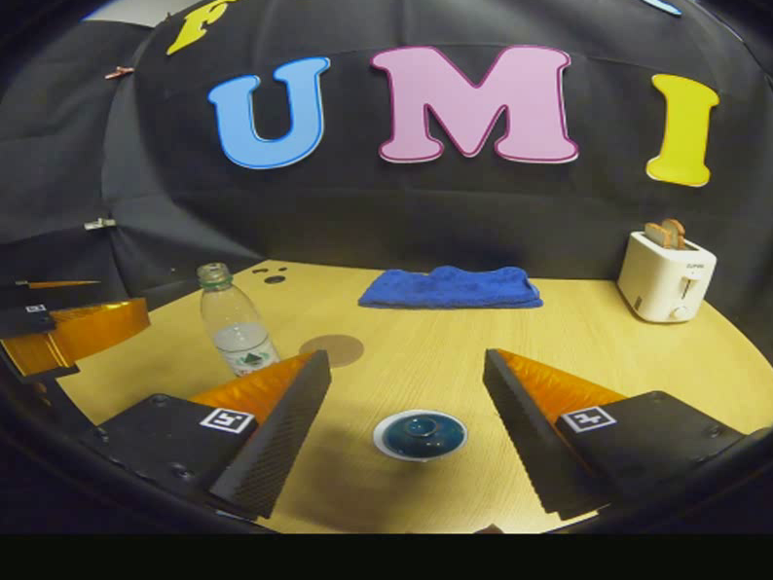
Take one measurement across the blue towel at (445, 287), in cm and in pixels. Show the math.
True size: about 34.1 cm
Edge pixels: (369, 287), (535, 287)
Size in pixels = 535 - 369 = 166 px
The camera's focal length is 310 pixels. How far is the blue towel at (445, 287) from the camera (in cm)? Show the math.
Distance from the camera = focal length * true size / size in pixels = 310 * 34.1 / 166 = 63.7 cm
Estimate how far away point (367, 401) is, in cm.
33.3
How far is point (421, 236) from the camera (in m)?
0.66
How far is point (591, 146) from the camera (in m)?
0.50
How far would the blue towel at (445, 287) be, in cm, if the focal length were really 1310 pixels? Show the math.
Distance from the camera = focal length * true size / size in pixels = 1310 * 34.1 / 166 = 269.1 cm
